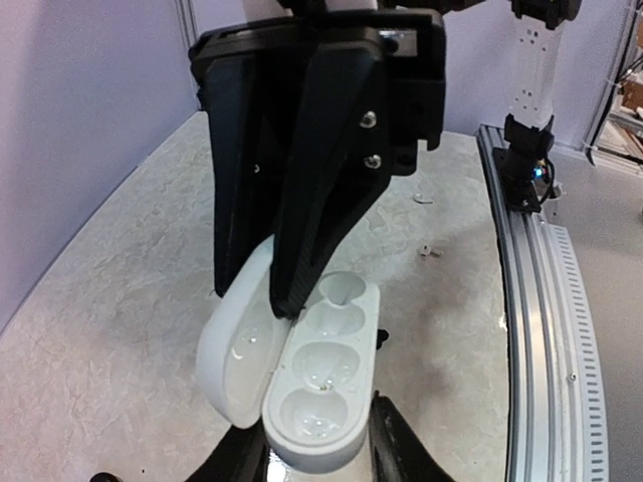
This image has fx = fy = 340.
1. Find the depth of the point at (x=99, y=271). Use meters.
about 0.458 meters
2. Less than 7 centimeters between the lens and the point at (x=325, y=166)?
no
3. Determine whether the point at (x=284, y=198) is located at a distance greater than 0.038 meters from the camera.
yes
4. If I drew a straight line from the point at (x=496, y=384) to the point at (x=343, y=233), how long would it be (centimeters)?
about 32.7 centimeters
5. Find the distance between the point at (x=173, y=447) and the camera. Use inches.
about 11.4 inches
